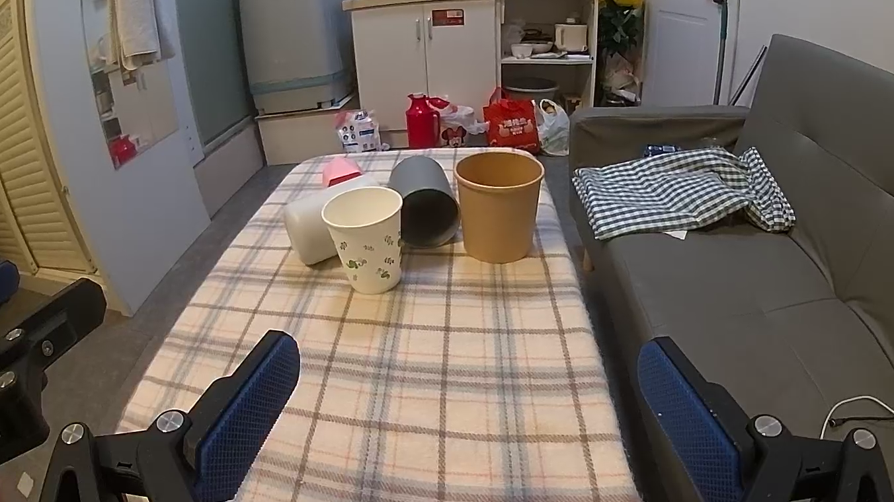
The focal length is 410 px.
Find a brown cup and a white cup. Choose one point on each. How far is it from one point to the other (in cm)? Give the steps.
Brown cup: at (509, 205), depth ~ 36.7 cm
White cup: at (377, 244), depth ~ 33.9 cm
Gap across the image ~ 11.9 cm
Depth gap = 36.7 - 33.9 = 2.8 cm
Total distance = sqrt(gap across the image**2 + depth gap**2) = sqrt(11.9**2 + 2.8**2) = 12.2 cm
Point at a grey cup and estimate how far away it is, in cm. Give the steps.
Position in the image: (428, 211)
Edges: (413, 156), (436, 246)
Size in the image = sqrt((436 - 413)**2 + (246 - 156)**2) = 93 px
Physical size ~ 10.8 cm
Distance = focal length * physical size / size in the image = 410 * 10.8 / 93 = 47.6 cm
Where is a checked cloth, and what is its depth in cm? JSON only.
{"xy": [678, 190], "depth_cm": 85.1}
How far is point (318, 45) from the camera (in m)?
1.698
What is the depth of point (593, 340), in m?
0.312
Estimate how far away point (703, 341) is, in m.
0.535
